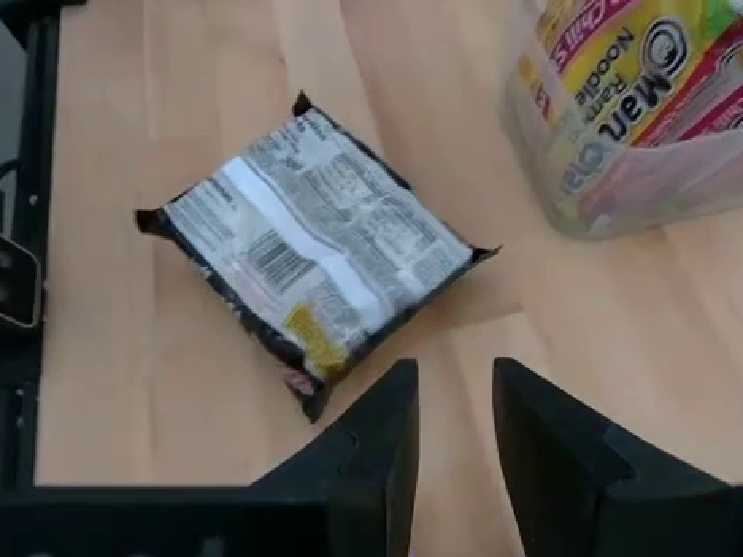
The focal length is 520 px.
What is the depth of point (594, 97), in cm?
22.8
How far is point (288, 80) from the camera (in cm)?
33.6
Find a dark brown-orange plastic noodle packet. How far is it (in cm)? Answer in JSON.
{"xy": [315, 243], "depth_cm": 23.4}
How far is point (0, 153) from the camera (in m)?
0.309
